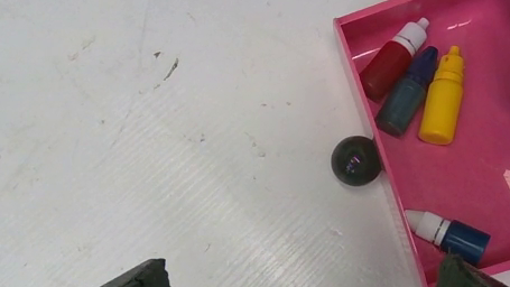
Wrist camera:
**Question:** If you were aiming the camera, would you swing it right or left to put the ribbed white cap near x=411, y=35 dead centre?
**Answer:** right

**Question:** Sideways bump of the ribbed white cap near x=411, y=35 with the gripper: leading edge is right or left, camera view?
**Answer:** right

